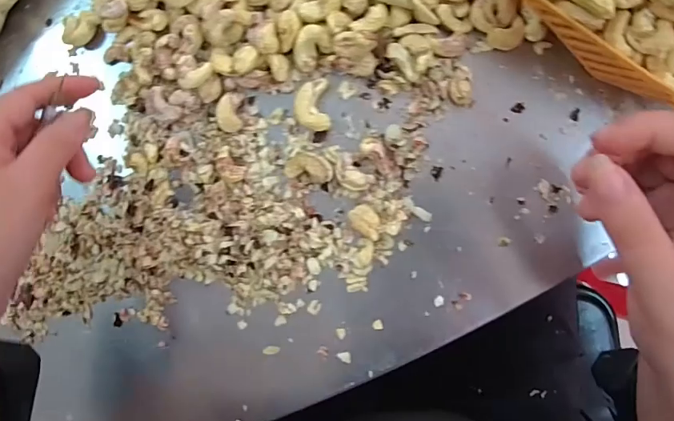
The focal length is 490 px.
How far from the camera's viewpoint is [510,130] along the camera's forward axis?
25.5cm

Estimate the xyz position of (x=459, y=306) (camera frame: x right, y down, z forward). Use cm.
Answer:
(6.7, 5.2, 26.0)

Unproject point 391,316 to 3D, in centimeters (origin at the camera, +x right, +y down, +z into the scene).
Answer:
(3.0, 5.8, 26.5)

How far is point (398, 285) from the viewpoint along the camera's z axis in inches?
10.43

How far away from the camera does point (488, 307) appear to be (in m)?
0.259

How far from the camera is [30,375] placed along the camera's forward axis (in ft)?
0.758

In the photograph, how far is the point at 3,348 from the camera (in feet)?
0.711

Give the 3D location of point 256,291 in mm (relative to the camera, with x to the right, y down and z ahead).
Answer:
(-45, 45, 271)

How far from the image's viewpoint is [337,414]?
0.372 metres

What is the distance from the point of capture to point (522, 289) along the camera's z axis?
0.841ft

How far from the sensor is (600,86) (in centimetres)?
24.9

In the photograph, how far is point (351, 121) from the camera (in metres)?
0.265
